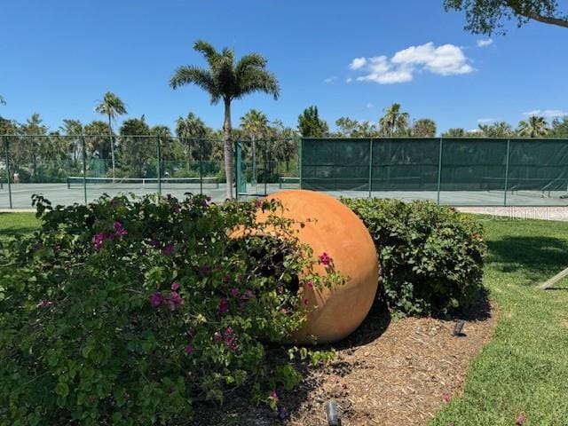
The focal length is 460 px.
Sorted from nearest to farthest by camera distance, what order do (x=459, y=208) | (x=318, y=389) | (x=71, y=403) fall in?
(x=71, y=403) < (x=318, y=389) < (x=459, y=208)

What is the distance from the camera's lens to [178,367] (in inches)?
90.4

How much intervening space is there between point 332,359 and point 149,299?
1.57 m

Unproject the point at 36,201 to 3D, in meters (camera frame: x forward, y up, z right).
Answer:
(2.64, 0.06, -1.42)

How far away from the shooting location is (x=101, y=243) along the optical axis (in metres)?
2.29

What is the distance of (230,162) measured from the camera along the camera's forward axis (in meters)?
20.6

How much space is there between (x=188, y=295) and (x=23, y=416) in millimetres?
846

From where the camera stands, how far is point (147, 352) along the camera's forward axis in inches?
87.3

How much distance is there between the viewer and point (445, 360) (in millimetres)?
3617

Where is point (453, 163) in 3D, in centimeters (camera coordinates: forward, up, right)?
(1683, 180, 620)

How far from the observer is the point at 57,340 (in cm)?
195

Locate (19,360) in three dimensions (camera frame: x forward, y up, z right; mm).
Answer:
(2102, -673, -1203)

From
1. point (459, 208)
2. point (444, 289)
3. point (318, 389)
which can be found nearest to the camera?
point (318, 389)

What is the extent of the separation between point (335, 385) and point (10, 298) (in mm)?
2062

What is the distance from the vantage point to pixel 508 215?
14.7 m

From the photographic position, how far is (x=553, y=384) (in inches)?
128

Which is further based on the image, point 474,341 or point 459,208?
point 459,208

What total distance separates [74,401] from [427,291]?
3410 millimetres

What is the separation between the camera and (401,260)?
4.45m

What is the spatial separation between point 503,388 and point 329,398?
123cm

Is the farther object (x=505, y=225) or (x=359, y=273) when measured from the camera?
(x=505, y=225)

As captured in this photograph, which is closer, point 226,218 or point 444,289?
point 226,218

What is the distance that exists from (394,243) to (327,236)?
1207 millimetres
